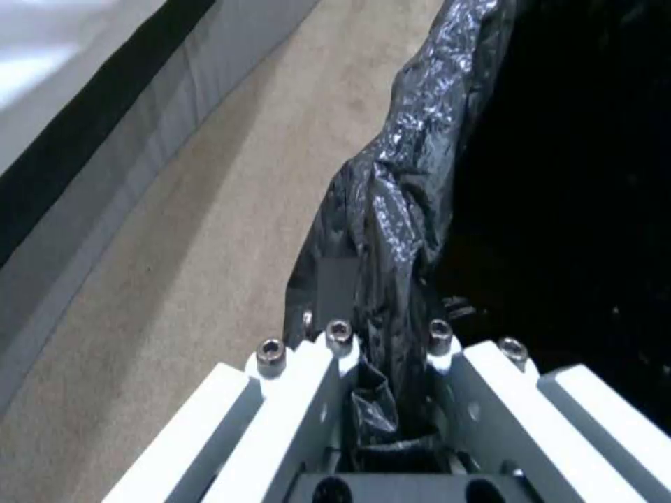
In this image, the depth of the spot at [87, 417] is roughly 441 mm.
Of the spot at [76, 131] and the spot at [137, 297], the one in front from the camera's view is the spot at [76, 131].
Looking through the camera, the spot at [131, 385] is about 468 mm away.
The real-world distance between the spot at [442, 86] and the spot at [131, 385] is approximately 505 mm.
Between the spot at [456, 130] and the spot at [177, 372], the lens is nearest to the spot at [456, 130].
